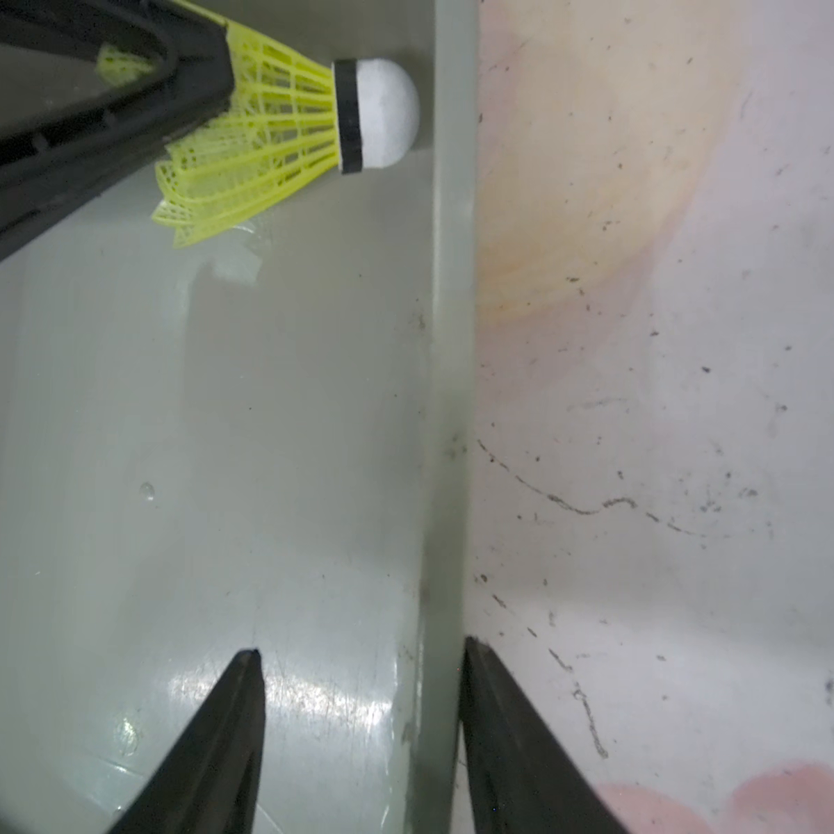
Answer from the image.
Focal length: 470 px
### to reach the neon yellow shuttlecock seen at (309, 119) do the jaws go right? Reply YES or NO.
NO

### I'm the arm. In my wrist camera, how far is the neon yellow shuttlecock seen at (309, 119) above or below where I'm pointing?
9.7 cm up

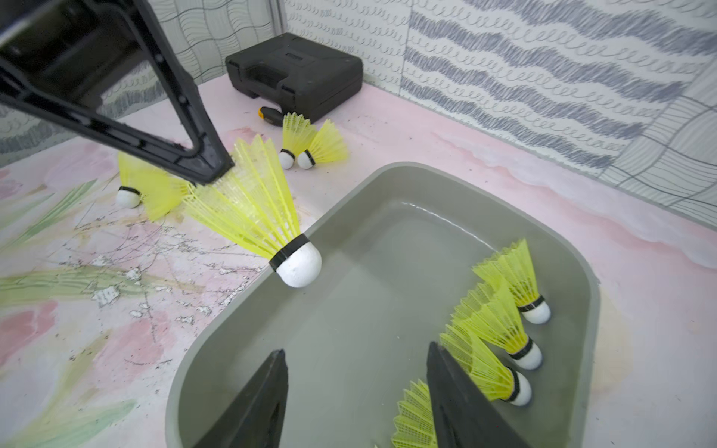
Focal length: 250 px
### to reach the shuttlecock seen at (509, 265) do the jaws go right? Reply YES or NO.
YES

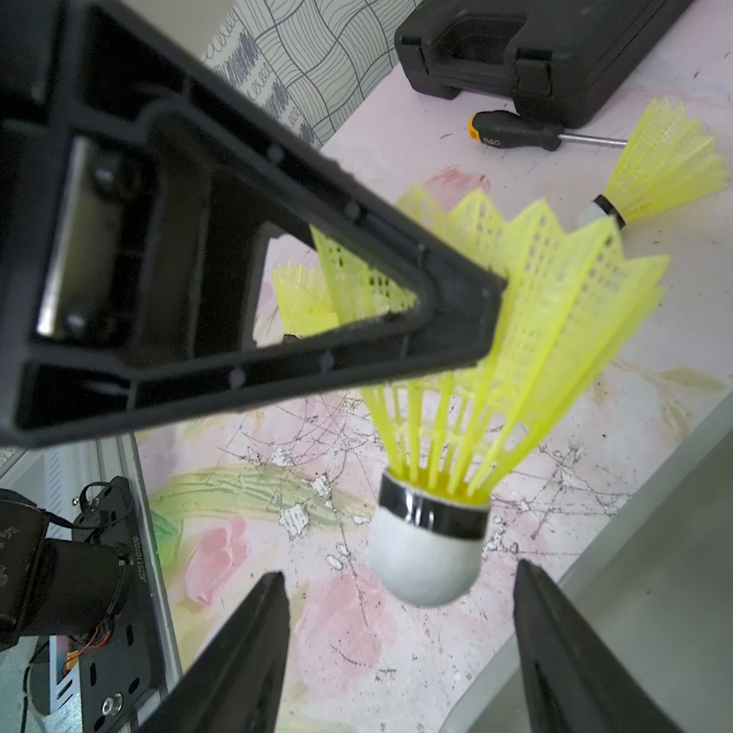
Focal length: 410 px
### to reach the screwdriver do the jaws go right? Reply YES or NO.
YES

